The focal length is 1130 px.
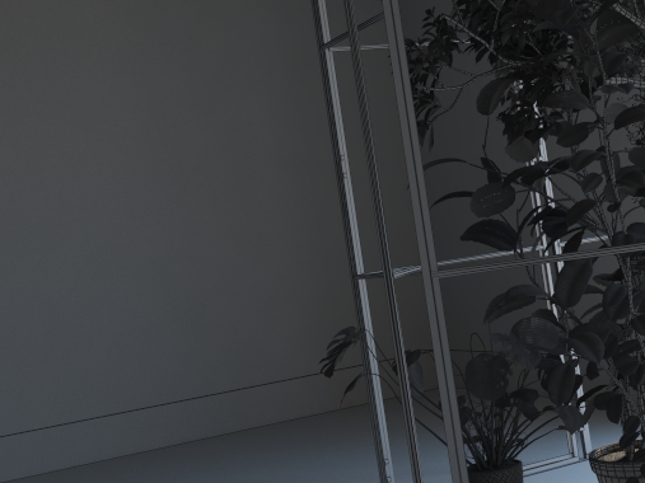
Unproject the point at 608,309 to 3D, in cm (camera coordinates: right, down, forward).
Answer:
(102, 24, 401)

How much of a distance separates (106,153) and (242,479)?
2909mm

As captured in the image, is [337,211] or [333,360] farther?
[337,211]

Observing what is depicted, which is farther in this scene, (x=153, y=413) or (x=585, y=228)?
(x=153, y=413)

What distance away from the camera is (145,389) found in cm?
850

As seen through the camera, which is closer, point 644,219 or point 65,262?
point 644,219

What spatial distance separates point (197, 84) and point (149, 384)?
233 centimetres

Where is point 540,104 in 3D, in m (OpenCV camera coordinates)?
(0.79, -0.49, 4.04)

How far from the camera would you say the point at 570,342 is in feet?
10.9

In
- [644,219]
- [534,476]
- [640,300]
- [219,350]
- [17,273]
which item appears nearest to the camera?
[640,300]

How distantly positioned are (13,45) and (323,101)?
2478mm

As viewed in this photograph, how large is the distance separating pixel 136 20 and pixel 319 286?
8.31 ft

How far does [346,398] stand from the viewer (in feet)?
30.0

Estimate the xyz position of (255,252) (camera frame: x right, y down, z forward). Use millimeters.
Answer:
(-528, 83, 8914)

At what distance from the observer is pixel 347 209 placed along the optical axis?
17.7 feet

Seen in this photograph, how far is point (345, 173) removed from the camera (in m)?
5.46

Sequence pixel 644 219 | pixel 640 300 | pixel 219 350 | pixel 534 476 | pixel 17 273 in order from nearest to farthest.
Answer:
pixel 640 300
pixel 534 476
pixel 644 219
pixel 17 273
pixel 219 350

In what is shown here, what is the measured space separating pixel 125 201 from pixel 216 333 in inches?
48.4

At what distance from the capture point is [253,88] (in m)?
9.00

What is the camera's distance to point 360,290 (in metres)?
5.46

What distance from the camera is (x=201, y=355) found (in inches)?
342

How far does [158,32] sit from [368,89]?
1.83 metres

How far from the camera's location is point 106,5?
856cm
